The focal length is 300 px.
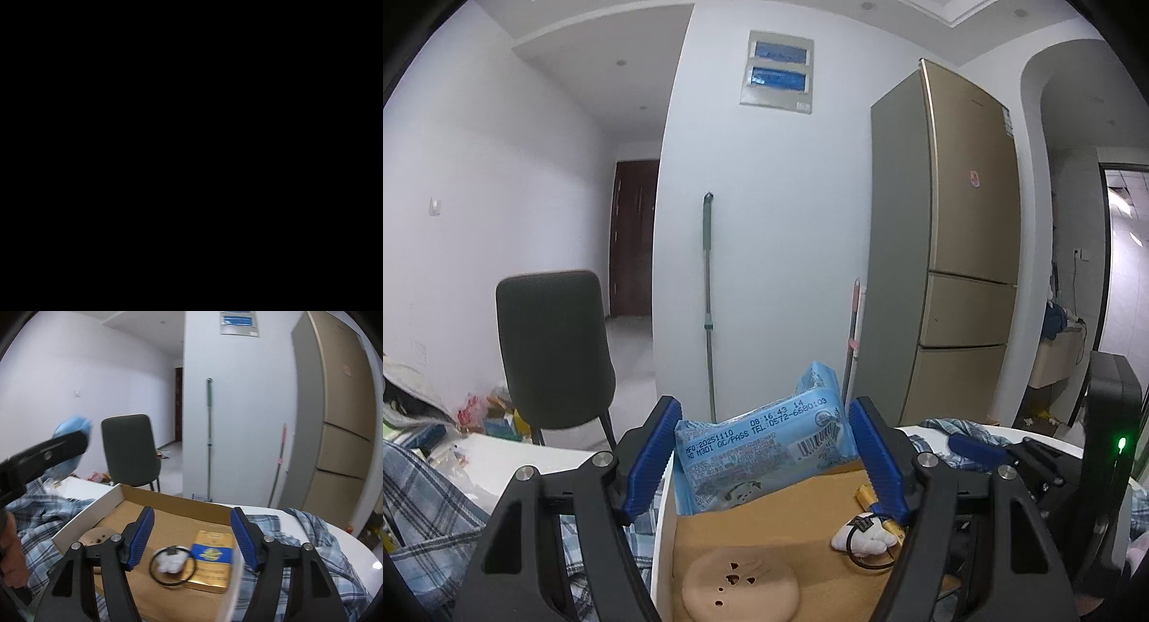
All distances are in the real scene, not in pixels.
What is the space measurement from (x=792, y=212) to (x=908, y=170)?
529 mm

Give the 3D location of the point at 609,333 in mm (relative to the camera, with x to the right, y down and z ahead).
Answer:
(-1847, 124, 3148)

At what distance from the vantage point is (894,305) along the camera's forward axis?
41.92 inches

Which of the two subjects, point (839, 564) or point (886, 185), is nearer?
point (839, 564)

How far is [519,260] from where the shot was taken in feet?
5.245

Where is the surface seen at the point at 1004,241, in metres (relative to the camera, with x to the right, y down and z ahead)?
(0.912, -0.314, 0.819)

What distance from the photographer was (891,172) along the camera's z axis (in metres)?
1.026

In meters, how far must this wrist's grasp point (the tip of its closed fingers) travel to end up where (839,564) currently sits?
0.179

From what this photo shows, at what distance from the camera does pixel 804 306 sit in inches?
51.51

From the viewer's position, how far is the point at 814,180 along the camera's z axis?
3.875ft

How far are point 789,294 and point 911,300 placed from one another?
20.84 inches

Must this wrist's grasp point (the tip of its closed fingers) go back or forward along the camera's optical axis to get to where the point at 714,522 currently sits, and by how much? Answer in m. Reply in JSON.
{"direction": "forward", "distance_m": 0.083}

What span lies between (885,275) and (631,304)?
342.7cm

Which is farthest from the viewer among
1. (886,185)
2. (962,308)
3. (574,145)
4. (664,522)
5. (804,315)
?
(574,145)

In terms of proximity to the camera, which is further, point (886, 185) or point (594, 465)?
point (886, 185)

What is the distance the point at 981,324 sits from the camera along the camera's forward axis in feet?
2.918

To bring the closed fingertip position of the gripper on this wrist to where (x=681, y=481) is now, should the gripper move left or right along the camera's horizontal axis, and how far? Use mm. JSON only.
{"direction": "left", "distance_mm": 32}

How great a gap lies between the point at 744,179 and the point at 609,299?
3.234 m

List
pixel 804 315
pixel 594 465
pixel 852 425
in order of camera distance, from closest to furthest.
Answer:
pixel 594 465 < pixel 852 425 < pixel 804 315

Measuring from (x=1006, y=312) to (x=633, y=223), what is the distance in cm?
392.4

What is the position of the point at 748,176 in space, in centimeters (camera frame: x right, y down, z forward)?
(-7.4, -61.8, 114.2)

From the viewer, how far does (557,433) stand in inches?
52.87

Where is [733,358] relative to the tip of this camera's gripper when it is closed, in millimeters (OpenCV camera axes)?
(-143, 122, 1184)

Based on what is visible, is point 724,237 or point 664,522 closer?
point 664,522

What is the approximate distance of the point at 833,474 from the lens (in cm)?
28.3

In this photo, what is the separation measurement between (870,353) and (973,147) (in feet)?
3.238

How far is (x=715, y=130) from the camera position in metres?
1.069
